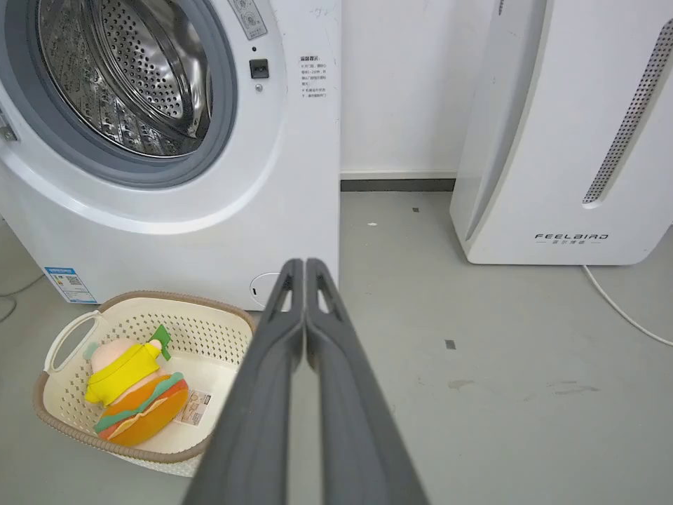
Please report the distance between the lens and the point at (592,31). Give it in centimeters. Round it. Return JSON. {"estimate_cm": 50}
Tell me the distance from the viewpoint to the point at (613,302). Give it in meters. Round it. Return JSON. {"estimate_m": 0.75}
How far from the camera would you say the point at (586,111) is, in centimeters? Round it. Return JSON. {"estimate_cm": 57}
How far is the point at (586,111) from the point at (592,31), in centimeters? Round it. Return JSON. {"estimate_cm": 12}
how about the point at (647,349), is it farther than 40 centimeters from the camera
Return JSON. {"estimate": true}
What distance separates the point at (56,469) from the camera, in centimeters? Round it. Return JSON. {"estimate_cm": 49}
